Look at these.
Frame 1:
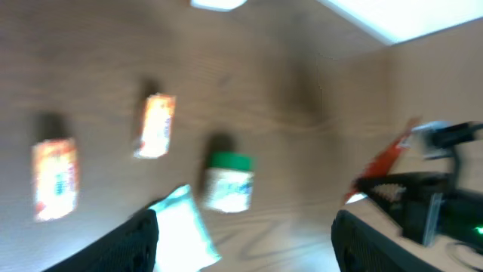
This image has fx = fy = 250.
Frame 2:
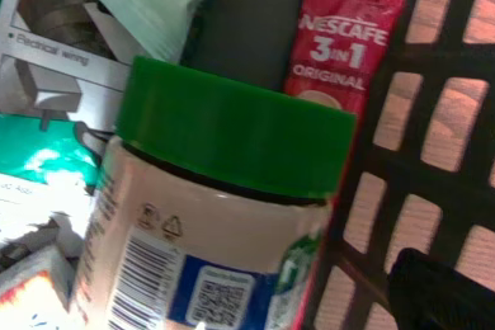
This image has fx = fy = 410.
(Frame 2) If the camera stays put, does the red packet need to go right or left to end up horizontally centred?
left
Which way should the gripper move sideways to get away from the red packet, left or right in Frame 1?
right
